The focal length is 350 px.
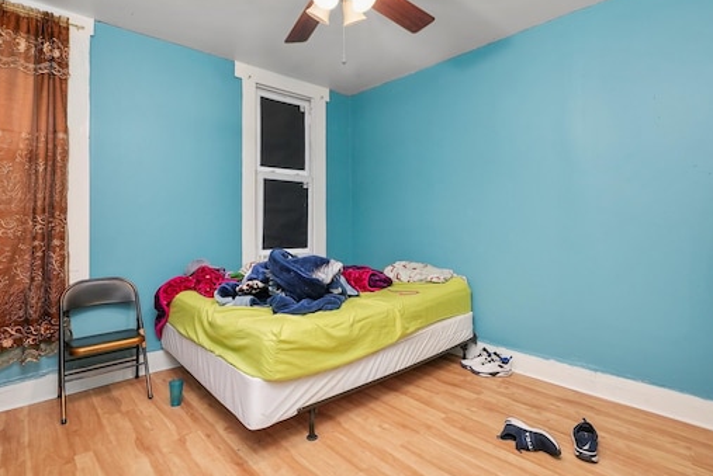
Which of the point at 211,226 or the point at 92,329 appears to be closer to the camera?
the point at 92,329

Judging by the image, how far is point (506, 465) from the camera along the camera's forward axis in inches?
68.4

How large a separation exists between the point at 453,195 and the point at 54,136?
2.96m

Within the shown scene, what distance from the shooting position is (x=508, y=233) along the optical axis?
2.80m

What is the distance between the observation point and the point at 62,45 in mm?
1996

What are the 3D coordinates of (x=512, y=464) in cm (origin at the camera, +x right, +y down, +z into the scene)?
(70, 103, 175)

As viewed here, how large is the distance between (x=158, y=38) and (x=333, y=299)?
238 centimetres

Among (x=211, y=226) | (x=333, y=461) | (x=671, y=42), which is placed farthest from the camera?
(x=211, y=226)

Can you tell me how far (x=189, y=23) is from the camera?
2.28 meters

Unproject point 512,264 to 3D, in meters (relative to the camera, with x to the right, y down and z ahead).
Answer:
(1.17, 0.19, 2.80)

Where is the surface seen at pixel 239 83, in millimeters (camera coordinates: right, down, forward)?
(-1051, -1386, 2930)

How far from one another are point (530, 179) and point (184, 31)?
278 centimetres

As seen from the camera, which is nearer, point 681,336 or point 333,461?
point 333,461

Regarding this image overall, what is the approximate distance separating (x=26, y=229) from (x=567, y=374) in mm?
3600

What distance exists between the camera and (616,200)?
91.7 inches

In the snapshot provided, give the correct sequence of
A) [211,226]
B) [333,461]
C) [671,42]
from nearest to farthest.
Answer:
[333,461]
[671,42]
[211,226]

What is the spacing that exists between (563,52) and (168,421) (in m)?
3.43

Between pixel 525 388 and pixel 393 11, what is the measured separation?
97.7 inches

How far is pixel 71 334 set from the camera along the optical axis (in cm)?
210

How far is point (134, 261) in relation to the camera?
8.03 feet

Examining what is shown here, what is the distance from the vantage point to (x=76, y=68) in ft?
6.88

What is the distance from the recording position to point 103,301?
2.27 metres
